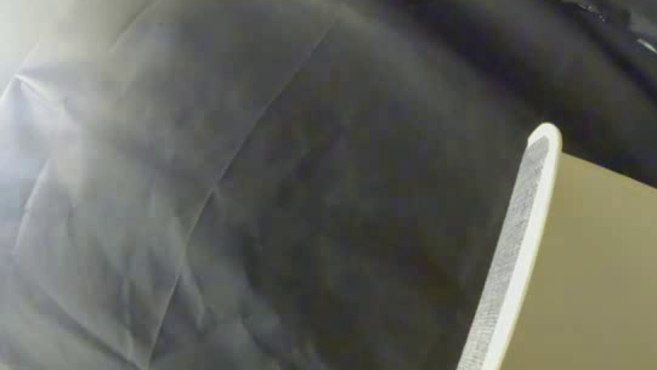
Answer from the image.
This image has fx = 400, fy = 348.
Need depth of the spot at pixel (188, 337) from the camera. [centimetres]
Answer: 50.7 cm
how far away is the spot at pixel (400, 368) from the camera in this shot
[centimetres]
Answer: 47.8 cm
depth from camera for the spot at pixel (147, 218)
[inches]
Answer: 21.8 in
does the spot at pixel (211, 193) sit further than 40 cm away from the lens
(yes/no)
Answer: yes
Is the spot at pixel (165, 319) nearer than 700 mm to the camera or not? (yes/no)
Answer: yes
